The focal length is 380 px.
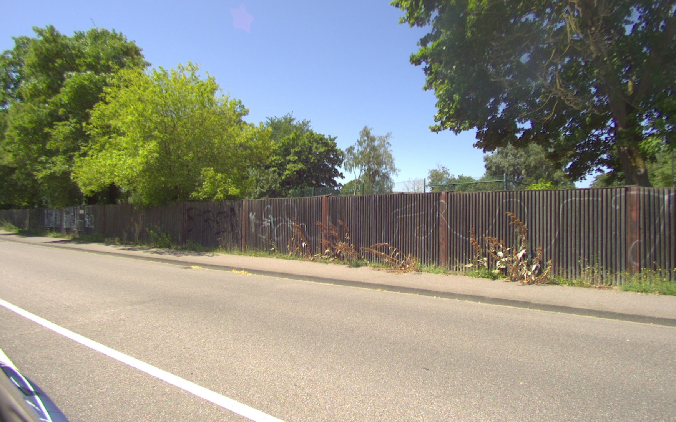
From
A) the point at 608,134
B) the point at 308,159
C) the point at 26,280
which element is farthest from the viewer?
the point at 308,159

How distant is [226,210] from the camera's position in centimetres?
1550

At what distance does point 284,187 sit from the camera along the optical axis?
6490cm

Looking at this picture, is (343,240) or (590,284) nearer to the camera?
(590,284)

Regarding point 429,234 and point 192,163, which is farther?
point 192,163

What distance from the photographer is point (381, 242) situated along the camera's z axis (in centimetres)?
1120

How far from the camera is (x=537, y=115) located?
15.2 metres

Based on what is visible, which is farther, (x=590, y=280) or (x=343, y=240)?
(x=343, y=240)

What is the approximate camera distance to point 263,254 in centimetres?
1389

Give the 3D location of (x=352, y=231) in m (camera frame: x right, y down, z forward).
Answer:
(0.43, 0.62, 11.79)

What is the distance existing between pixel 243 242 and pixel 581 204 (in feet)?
36.5

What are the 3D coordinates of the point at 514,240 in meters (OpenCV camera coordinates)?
(4.21, 0.69, 9.11)

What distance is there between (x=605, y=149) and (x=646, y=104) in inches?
228

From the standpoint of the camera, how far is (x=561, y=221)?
855 cm

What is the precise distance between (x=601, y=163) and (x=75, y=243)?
2760 cm

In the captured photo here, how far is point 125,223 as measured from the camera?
20.5 metres

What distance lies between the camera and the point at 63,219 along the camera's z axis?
2576cm

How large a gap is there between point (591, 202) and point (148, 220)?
18345mm

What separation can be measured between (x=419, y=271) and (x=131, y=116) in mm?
13262

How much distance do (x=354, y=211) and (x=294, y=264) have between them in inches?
94.0

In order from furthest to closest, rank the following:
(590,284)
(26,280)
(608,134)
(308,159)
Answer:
(308,159) → (608,134) → (26,280) → (590,284)

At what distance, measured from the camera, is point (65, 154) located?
69.5ft

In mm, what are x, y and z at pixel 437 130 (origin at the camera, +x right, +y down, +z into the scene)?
(4239, -3335, 16246)
